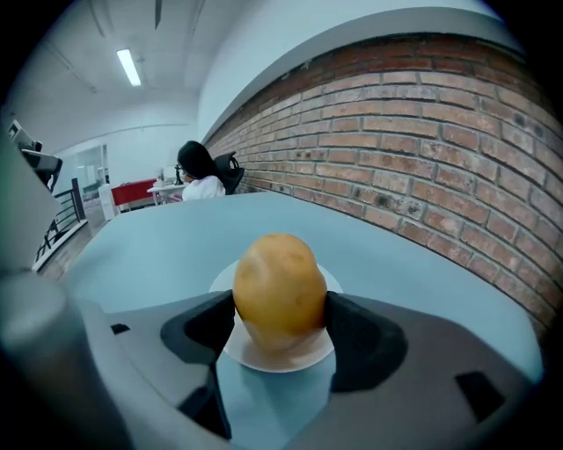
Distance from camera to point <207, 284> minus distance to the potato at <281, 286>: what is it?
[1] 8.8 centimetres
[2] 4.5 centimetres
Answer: 1
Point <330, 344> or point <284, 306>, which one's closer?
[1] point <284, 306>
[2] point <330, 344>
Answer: 1
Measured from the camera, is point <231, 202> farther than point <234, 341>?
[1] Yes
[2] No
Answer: 1
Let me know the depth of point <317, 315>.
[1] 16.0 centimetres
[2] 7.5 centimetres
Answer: 2
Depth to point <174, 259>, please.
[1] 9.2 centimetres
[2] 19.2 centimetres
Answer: 2
